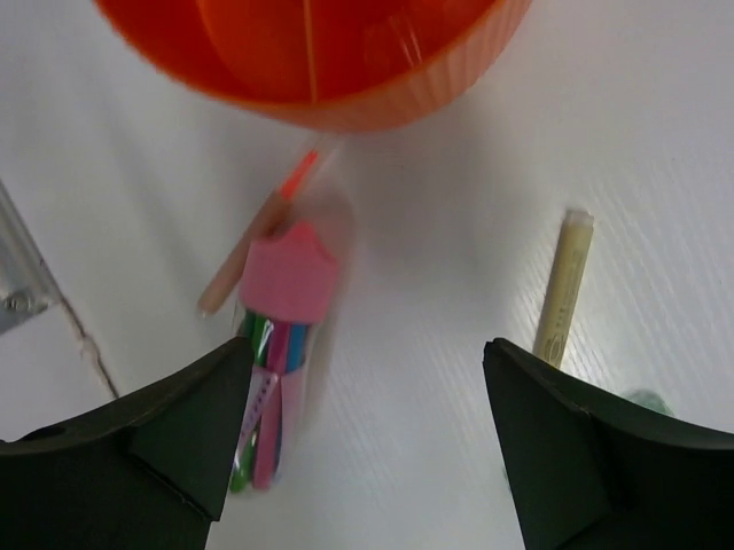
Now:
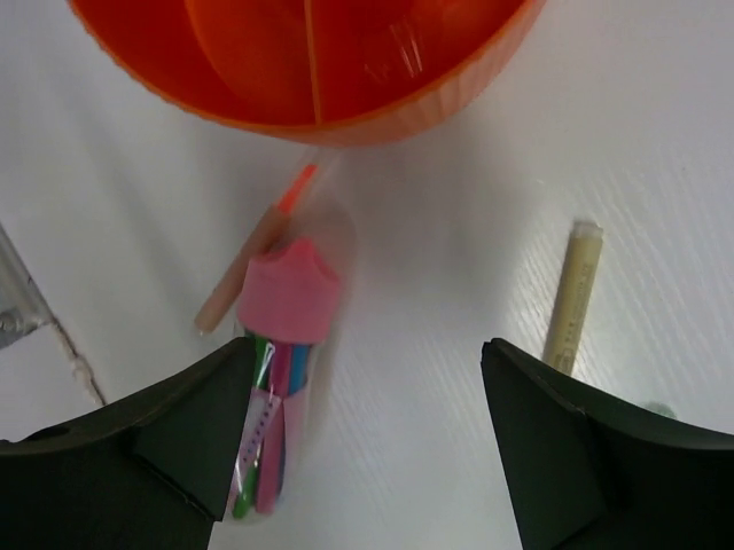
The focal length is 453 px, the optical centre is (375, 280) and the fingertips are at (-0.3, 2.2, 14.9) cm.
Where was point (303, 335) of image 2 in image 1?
[301, 314]
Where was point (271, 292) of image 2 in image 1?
[271, 272]
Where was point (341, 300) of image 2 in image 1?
[340, 284]
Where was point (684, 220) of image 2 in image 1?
[674, 210]
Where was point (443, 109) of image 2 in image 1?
[435, 93]
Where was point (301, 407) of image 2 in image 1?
[298, 386]
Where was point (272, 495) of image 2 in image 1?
[268, 472]
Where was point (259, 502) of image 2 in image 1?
[256, 478]
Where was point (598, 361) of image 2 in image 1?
[588, 347]
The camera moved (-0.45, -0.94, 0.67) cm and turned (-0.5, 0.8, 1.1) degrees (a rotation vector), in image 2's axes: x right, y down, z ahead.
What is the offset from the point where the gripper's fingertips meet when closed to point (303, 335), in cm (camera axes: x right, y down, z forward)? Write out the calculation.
Same point in image 1: (301, 314)
Lens distortion: small
Corrected for the turn = (301, 314) rotated by (0.5, -0.8, -1.1) degrees = (295, 312)
Shift in y = 312 - 335 = -23 px
Pixels from centre = 312 - 280 = 32 px
Depth = (focal length * move down - pixels from centre * move ahead) / shift = (453 * (-0.94) - 32 * 0.67) / (-23) = (-425.82 - 21.44) / (-23) = -447.26 / (-23) = 19.4 cm
Right of the camera = (x - centre x) * depth / focal length = (303 - 375) * 19.4 / 453 = -3.1 cm
Down from the camera = (y - centre y) * depth / focal length = (335 - 280) * 19.4 / 453 = 2.4 cm
Offset = (right, down, depth) - fingertips = (-3.1, 2.4, 19.4) - (-0.3, 2.2, 14.9) = (-2.8, 0.2, 4.5) cm
If I closed now, would that point be between the fingertips? no
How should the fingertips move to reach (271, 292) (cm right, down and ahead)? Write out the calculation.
Same point in image 1: (271, 272)
Lens distortion: small
Corrected for the turn = (271, 272) rotated by (0.5, -0.8, -1.1) degrees = (264, 270)
Shift in y = 270 - 292 = -22 px
Pixels from centre = 270 - 280 = -10 px
Depth = (focal length * move down - pixels from centre * move ahead) / shift = (453 * (-0.94) - (-10) * 0.67) / (-22) = (-425.82 - (-6.7)) / (-22) = -419.12 / (-22) = 19.1 cm
Right of the camera = (x - centre x) * depth / focal length = (271 - 375) * 19.1 / 453 = -4.4 cm
Down from the camera = (y - centre y) * depth / focal length = (292 - 280) * 19.1 / 453 = 0.5 cm
Offset = (right, down, depth) - fingertips = (-4.4, 0.5, 19.1) - (-0.3, 2.2, 14.9) = (-4.1, -1.7, 4.2) cm
If I closed now, would that point be between the fingertips? no
